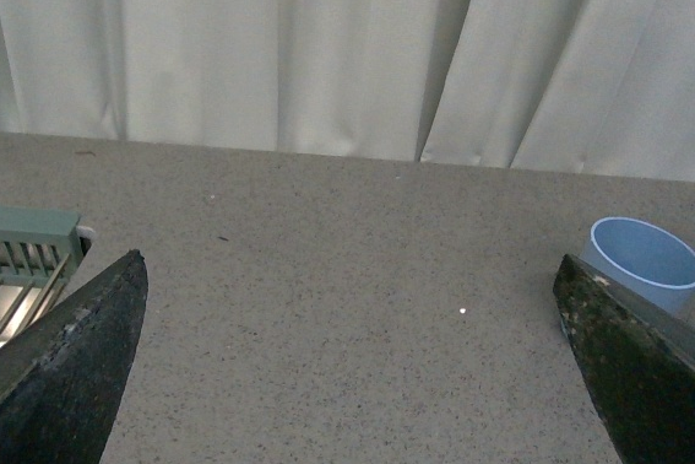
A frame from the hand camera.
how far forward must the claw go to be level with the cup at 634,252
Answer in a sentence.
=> The fingertips would draw level with the cup at 634,252 after a forward move of 25.6 centimetres.
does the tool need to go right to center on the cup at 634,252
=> yes
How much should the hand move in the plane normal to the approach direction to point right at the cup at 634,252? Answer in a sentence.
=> The sideways and vertical offset from the gripper's axis to the cup at 634,252 is 28.1 centimetres right and 20.0 centimetres down.
